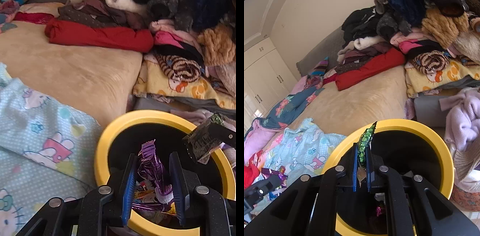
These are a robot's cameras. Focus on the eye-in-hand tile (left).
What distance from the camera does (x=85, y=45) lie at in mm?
669

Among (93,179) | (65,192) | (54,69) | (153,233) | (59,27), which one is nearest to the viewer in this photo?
(153,233)

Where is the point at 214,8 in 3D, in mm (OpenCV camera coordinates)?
(425, -534, 548)

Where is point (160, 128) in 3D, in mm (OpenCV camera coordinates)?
(95, 24, 363)

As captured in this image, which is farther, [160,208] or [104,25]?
[104,25]

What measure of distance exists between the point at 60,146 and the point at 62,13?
27.63 inches

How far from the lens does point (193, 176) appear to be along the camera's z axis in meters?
0.085

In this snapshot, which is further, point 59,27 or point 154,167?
point 59,27

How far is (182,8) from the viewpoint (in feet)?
2.047

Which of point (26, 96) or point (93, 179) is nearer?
point (93, 179)

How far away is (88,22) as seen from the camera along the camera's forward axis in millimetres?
675

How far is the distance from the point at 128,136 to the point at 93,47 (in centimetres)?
50.5

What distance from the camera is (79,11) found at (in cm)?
65.8

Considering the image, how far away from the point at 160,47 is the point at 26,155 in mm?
771

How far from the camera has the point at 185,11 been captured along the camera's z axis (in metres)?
0.613

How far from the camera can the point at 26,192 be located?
19.2cm

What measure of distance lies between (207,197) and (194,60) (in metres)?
0.777

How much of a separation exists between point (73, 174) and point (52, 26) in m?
0.698

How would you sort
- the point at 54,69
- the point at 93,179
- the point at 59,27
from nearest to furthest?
the point at 93,179
the point at 54,69
the point at 59,27

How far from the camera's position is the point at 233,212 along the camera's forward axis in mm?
55

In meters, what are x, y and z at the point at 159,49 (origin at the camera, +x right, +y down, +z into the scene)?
(0.202, -0.355, 0.773)

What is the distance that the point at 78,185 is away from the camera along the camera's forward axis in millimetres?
235

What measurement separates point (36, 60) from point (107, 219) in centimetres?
57.7
